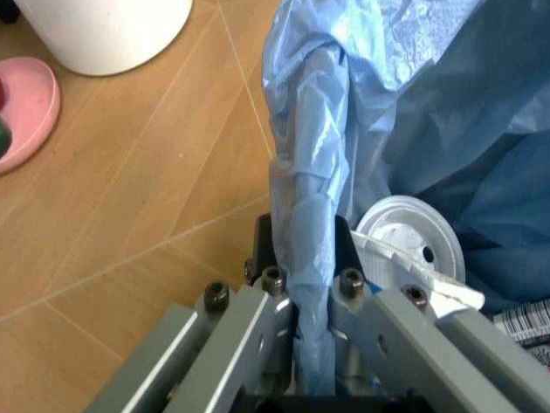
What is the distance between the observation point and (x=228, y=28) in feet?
2.045

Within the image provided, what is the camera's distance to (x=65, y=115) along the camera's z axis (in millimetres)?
550

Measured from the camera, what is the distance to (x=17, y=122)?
52.6cm

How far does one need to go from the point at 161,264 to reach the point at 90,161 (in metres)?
0.217

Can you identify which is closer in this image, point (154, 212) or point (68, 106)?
point (154, 212)

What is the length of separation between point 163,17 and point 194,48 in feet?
0.234

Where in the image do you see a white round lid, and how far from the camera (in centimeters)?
(406, 244), 22.6 centimeters

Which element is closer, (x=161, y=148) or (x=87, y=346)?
(x=87, y=346)

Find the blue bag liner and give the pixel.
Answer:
(313, 233)

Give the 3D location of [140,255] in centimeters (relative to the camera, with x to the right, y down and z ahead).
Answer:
(-21.6, 5.9, 44.8)

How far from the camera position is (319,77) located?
95 millimetres

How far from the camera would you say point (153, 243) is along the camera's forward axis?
0.455m

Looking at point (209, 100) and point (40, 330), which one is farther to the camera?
point (209, 100)

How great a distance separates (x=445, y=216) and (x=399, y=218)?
1.96 inches

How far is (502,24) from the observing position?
16.0cm

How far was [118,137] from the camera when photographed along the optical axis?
52.8 cm

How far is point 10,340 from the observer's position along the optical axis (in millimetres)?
407

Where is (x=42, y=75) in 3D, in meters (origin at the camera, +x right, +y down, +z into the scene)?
(-0.464, -0.196, 0.554)

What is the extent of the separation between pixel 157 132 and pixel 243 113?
164 mm
